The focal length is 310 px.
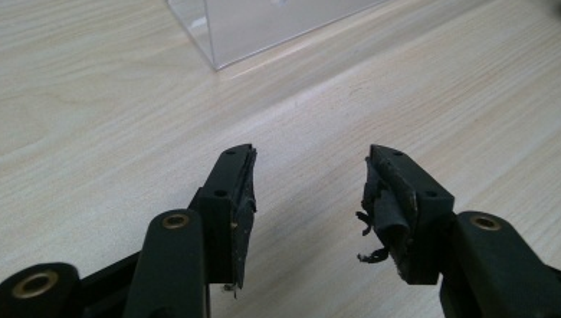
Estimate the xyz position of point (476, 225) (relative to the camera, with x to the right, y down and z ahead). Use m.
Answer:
(0.043, 0.014, 0.067)

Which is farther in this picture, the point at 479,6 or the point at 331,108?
the point at 479,6

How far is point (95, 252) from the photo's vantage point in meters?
0.120

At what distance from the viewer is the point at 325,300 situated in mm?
118

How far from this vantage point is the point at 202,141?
0.144 metres

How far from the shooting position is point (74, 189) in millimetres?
131

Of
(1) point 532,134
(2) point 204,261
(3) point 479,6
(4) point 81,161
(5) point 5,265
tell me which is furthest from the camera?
(3) point 479,6

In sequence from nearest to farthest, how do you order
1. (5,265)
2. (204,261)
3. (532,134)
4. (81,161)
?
(204,261) → (5,265) → (81,161) → (532,134)

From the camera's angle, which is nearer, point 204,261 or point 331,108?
point 204,261

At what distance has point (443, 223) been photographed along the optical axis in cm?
7.3

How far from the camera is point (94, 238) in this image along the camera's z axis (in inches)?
4.84

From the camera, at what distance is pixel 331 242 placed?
0.127 meters

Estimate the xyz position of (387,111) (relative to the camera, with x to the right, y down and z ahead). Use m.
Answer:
(0.055, -0.024, 0.159)

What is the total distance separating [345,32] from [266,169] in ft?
0.330

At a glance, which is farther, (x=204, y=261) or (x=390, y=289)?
(x=390, y=289)

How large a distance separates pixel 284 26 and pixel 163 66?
67 mm

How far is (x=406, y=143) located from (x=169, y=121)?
0.114m

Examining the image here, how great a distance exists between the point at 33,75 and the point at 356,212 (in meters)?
0.169

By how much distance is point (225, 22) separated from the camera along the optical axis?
142mm

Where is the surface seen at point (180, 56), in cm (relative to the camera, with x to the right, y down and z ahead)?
(-5.3, -5.5, 16.7)

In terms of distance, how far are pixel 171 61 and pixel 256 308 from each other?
0.128 metres

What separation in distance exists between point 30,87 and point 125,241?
95mm

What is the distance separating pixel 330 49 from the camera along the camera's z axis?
0.176 meters
